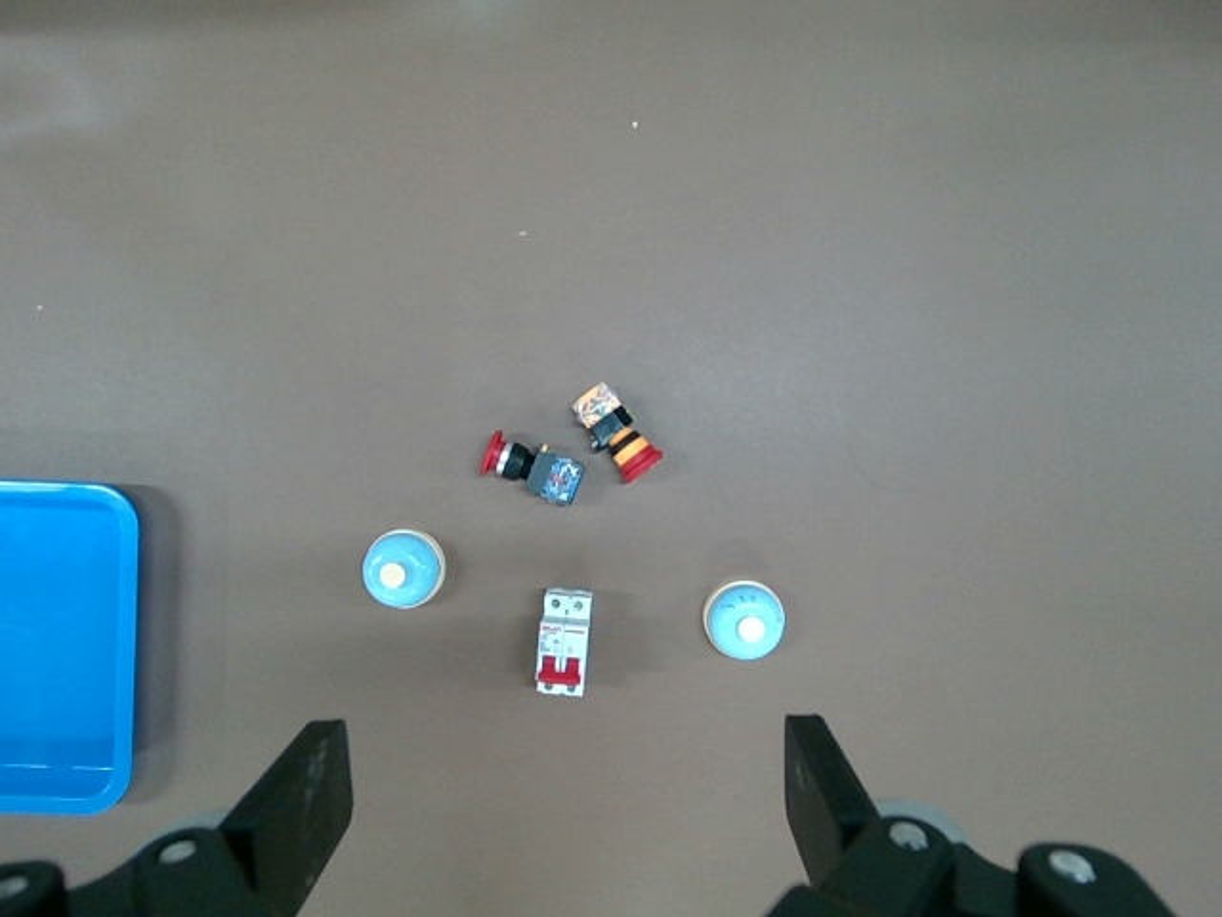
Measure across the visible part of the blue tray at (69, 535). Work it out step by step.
True span: about 26.0 cm
Edges: (69, 484), (69, 812)
Span in the image = 812 - 484 = 328 px
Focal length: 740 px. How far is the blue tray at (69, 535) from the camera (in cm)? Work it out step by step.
Depth = focal length * true span / span in the image = 740 * 26.0 / 328 = 58.7 cm
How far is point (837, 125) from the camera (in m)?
0.601
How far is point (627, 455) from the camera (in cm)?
57.8
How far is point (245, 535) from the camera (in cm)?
60.8
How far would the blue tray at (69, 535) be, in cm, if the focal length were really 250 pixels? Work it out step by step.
Depth = focal length * true span / span in the image = 250 * 26.0 / 328 = 19.8 cm
